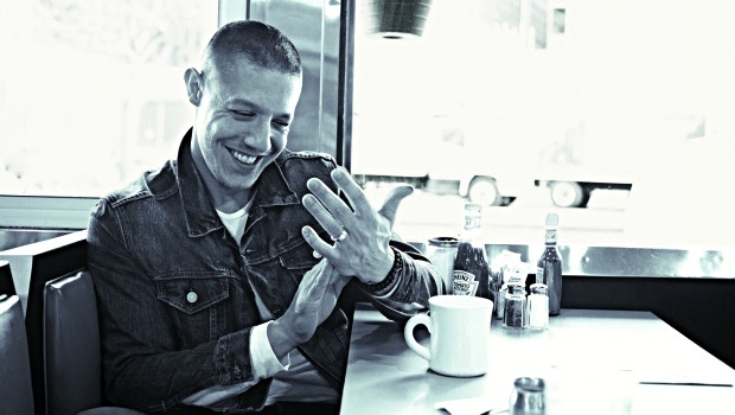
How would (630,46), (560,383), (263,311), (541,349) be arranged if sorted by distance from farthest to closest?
(630,46) → (263,311) → (541,349) → (560,383)

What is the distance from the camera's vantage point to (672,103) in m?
2.35

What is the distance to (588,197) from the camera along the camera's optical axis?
7.77 feet

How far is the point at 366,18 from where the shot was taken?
2336 millimetres

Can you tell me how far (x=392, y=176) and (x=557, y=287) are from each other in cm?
71

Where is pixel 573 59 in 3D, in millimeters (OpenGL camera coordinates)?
(619, 444, -2355)

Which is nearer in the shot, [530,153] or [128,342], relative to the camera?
[128,342]

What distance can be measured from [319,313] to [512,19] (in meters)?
1.12

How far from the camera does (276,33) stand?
2.01m

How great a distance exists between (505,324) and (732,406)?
0.59 meters

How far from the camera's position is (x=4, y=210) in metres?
2.45

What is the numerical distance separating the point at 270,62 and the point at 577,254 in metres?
1.04

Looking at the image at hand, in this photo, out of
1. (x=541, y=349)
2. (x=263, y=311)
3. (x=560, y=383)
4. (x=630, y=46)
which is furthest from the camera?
(x=630, y=46)

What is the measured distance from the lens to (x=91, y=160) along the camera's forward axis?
8.14 feet

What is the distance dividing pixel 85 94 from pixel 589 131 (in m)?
1.57

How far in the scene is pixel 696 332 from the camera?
2236mm

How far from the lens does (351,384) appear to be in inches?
52.9

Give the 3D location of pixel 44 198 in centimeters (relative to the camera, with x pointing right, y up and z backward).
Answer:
(-101, 3, -244)

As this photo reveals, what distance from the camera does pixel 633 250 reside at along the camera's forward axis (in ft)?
7.45

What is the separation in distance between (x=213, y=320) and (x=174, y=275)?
15 cm

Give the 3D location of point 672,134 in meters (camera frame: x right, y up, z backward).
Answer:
(0.92, 0.22, -2.35)

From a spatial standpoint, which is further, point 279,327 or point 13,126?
point 13,126

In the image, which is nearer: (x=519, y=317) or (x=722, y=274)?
(x=519, y=317)
